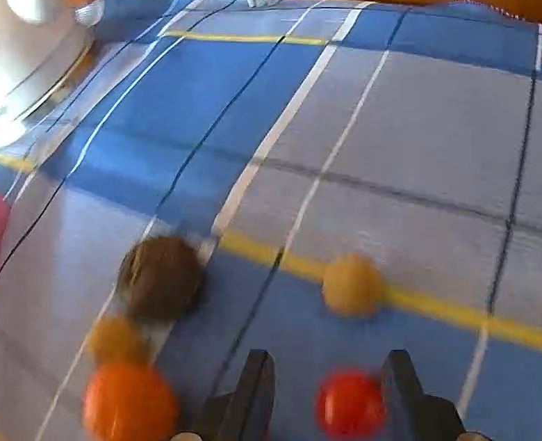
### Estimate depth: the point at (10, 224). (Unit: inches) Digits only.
10.4

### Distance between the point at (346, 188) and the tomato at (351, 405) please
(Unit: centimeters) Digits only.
10.5

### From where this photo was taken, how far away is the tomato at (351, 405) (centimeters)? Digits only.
13.1

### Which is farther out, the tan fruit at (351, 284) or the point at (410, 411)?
tan fruit at (351, 284)

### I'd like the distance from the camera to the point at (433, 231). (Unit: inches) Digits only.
6.9

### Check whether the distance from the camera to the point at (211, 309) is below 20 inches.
Yes.

